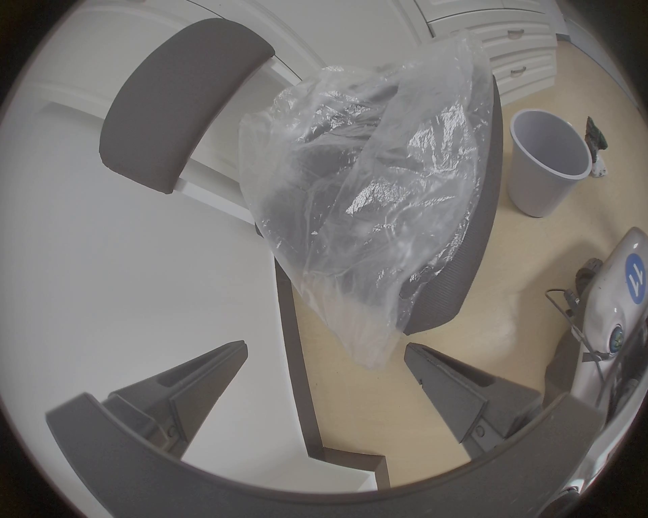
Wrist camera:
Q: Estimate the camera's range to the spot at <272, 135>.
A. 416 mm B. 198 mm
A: B. 198 mm
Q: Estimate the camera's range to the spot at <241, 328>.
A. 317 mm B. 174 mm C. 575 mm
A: C. 575 mm
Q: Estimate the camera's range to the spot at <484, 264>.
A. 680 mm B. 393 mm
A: B. 393 mm
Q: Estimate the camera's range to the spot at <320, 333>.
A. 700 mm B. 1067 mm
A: A. 700 mm
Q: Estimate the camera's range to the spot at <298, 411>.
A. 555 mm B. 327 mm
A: A. 555 mm
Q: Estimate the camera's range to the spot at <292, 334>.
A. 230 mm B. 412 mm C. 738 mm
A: C. 738 mm
